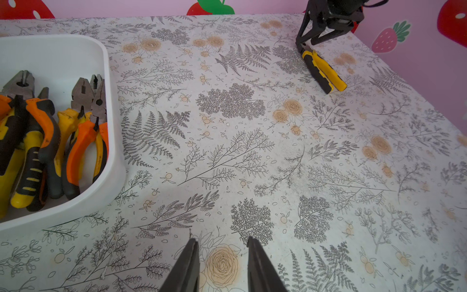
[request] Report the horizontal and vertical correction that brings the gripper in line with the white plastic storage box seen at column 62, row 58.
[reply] Left by 251 millimeters, up by 95 millimeters.
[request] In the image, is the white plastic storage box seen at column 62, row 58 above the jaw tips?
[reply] Yes.
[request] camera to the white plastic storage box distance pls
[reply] Approximately 247 millimeters.
